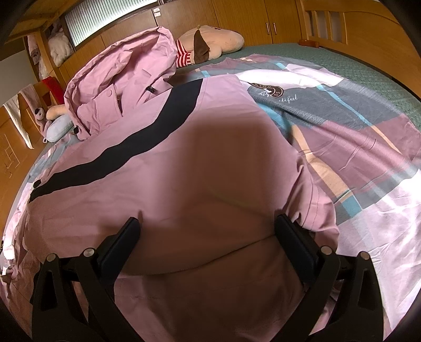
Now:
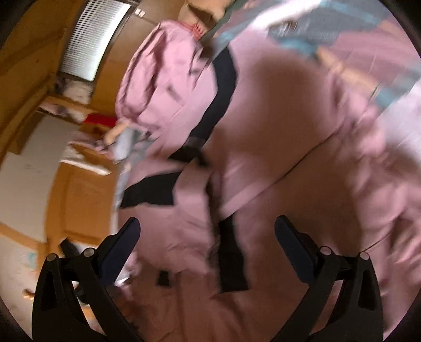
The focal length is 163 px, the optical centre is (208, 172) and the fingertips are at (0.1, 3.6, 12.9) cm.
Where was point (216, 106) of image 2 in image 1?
[146, 135]
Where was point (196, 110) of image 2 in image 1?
[125, 128]
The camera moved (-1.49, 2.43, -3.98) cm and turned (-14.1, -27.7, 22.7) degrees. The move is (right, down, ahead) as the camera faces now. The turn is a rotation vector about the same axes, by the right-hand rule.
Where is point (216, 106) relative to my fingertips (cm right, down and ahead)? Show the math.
In image 1: (146, 135)
Lens distortion: small
With the camera's turn undone = (146, 135) rotated by (14.1, 27.7, -22.7) degrees = (207, 107)
Shift in x = 207 − 216 = -9 px, too small to triangulate
Depth ≈ 19.7 cm
Right of the camera ≈ 1.0 cm
Down from the camera ≈ -8.5 cm
Offset = (right, down, depth) − fingertips = (1.0, -8.5, 19.7) − (0.1, 3.6, 12.9) = (0.9, -12.1, 6.8) cm
Is that point where the fingertips would close? no
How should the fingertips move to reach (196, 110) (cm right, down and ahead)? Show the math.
In image 1: (125, 128)
Lens distortion: too large to triangulate
Depth ≈ 24.0 cm
Right of the camera ≈ -2.0 cm
Down from the camera ≈ -9.6 cm
Offset = (right, down, depth) − fingertips = (-2.0, -9.6, 24.0) − (0.1, 3.6, 12.9) = (-2.1, -13.2, 11.1) cm
Is that point where the fingertips would close? no
